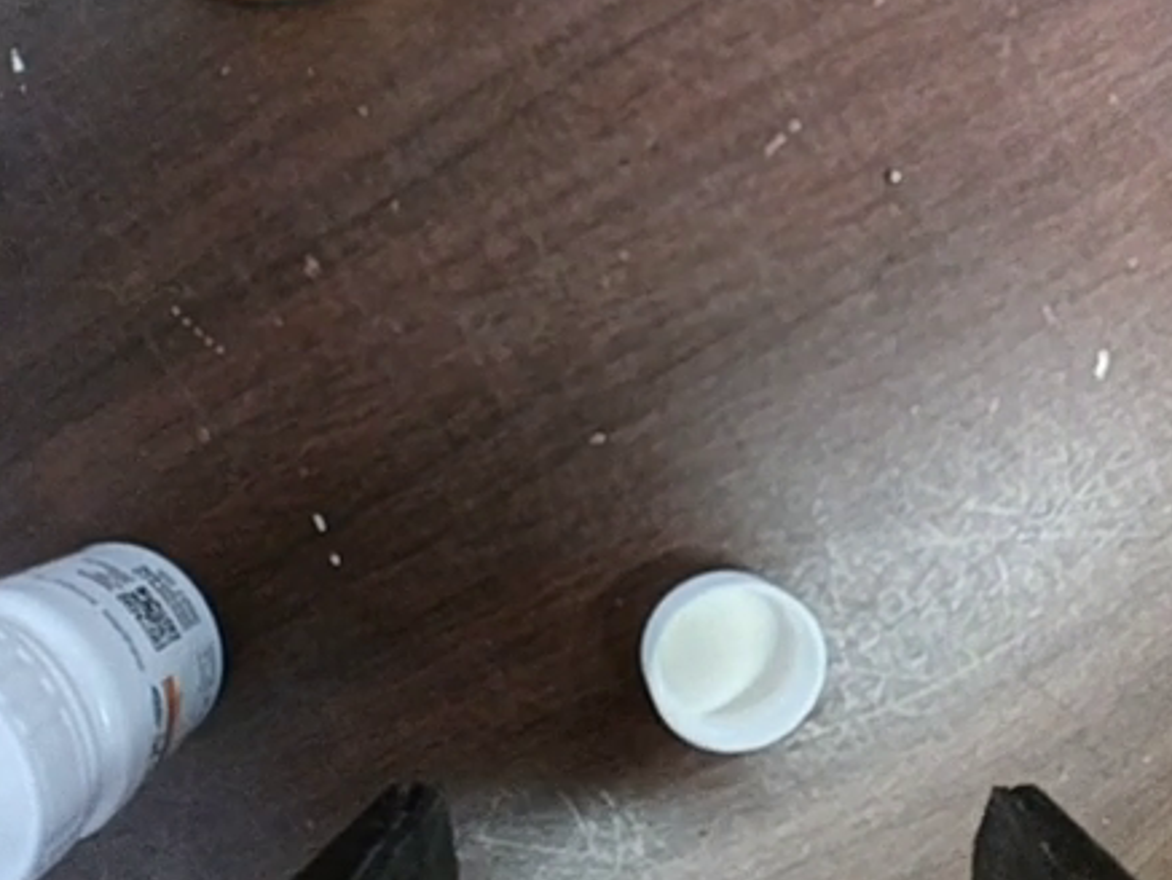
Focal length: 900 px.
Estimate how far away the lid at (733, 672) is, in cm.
13.5
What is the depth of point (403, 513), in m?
0.13
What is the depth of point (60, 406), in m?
0.12
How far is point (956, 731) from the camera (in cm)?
14.4
